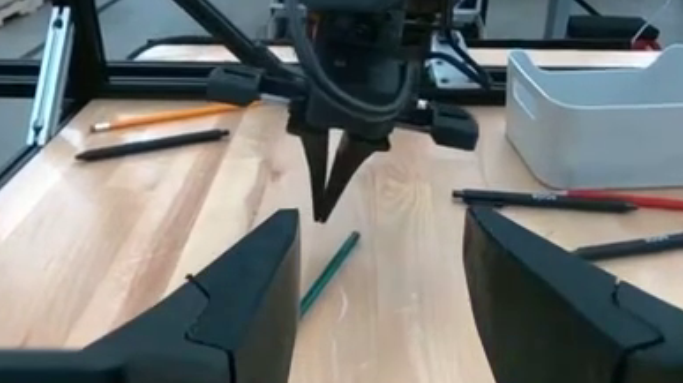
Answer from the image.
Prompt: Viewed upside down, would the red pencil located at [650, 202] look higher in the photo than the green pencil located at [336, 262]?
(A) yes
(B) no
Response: B

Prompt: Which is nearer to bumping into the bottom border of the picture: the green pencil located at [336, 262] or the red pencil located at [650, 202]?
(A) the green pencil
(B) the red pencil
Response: A

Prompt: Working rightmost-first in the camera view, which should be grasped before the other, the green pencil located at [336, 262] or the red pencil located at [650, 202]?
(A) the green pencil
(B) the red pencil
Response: B

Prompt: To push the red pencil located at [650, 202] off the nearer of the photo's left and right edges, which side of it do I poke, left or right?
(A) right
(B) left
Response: B

